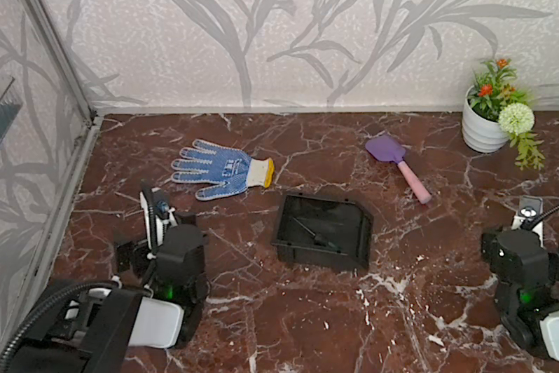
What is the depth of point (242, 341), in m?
0.887
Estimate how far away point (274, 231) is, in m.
0.942
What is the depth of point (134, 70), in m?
1.187
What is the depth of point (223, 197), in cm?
108.6
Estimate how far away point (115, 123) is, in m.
1.214
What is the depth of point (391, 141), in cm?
117.1
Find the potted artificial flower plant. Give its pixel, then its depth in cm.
(500, 113), 103.6 cm
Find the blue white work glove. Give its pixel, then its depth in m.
(225, 172), 1.117 m
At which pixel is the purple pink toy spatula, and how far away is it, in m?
(382, 146), 1.169 m
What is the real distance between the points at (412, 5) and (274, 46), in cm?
30.9
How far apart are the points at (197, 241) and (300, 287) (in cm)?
28.9
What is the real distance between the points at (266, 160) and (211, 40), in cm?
28.8
